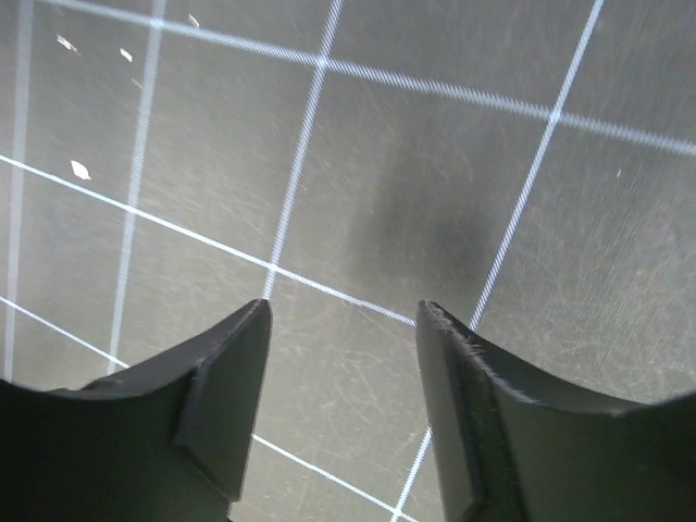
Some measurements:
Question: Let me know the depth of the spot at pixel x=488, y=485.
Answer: 0.076 meters

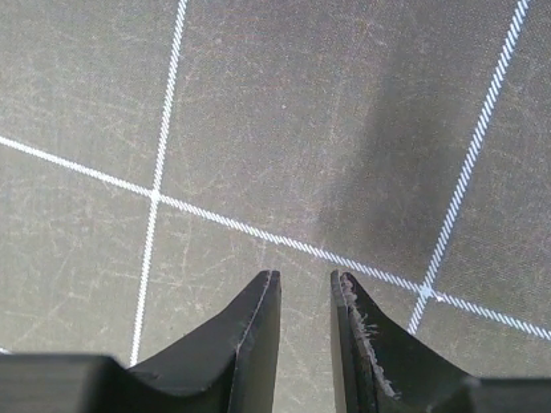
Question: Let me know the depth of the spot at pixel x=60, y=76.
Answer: 0.213 meters

